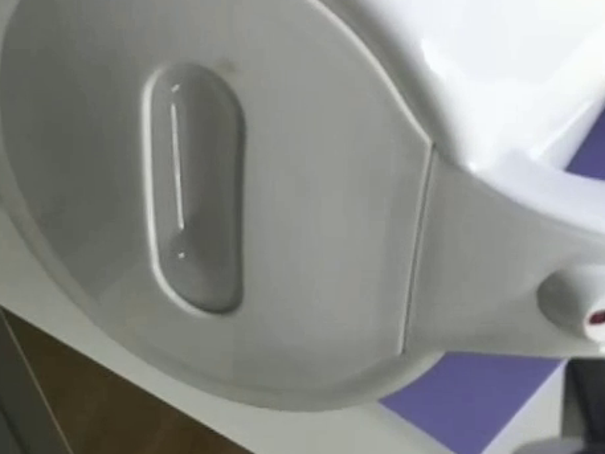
[request] Estimate depth: the white kettle at (301, 193). Answer in mm. Digits only.
[reply] 199
[request] Which one is deeper in the image, point (466, 372) or point (227, 339)?
[reply] point (466, 372)
[request] Which one is deeper in the image, point (211, 242) or point (37, 311)?
[reply] point (37, 311)
[request] Of point (474, 433) and point (52, 412), which is a longer way from the camera?
[reply] point (52, 412)
[request] How far back from the lens is point (577, 180) in mm? Digits only.
[reply] 196
[request] how far away is point (466, 372) from the white kettle at (301, 193)
Answer in mm. Digits only.
[reply] 262
[request] how far point (227, 339) from point (474, 433)
Answer in mm. Digits only.
[reply] 257
